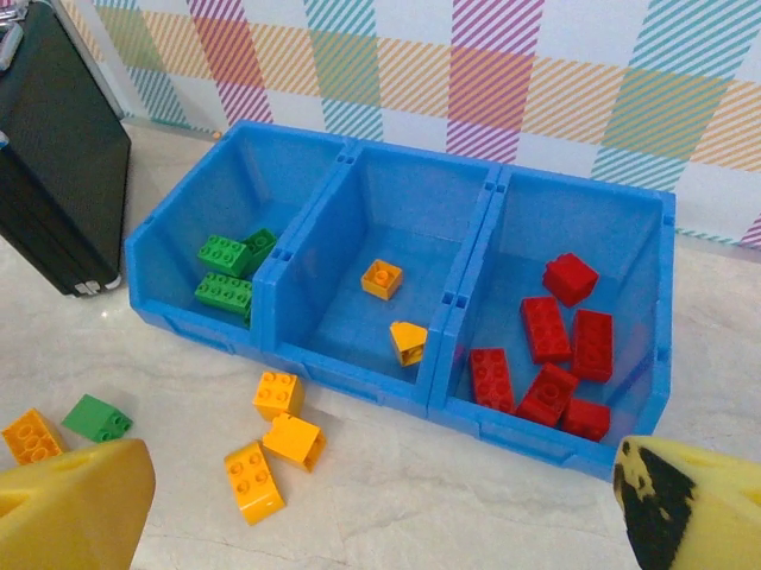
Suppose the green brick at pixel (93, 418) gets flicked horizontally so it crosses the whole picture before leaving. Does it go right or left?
Right
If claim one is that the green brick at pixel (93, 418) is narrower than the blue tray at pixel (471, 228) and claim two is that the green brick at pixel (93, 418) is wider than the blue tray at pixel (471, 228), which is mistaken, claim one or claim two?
Claim two
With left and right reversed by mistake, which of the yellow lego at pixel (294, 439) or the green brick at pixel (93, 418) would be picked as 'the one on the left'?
The yellow lego
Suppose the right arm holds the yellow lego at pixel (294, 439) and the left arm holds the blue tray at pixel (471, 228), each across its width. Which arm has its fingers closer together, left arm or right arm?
Right arm
